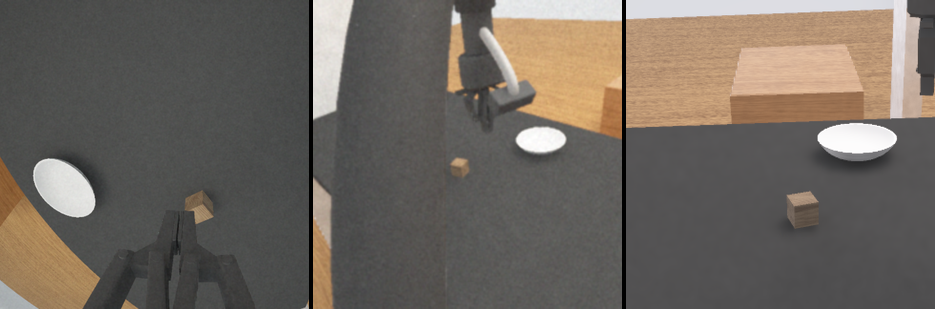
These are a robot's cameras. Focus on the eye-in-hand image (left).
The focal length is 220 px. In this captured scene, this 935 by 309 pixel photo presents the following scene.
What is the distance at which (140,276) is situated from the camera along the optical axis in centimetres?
9.2

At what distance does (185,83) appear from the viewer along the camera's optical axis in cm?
23.6

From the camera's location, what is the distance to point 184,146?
277 millimetres

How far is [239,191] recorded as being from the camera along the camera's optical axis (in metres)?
0.299

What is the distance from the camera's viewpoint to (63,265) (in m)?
1.849

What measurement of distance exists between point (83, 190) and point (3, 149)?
0.602ft

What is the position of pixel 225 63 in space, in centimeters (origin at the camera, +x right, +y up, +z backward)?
(7.5, 10.1, -21.5)

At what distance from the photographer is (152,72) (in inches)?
9.34

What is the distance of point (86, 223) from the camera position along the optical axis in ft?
1.312

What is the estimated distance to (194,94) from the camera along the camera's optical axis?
24.1 centimetres

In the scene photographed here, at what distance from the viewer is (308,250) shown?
1.154ft

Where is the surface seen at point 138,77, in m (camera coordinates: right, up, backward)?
(-0.021, 0.089, -0.243)

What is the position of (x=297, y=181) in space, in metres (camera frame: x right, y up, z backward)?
(0.210, -0.042, -0.273)
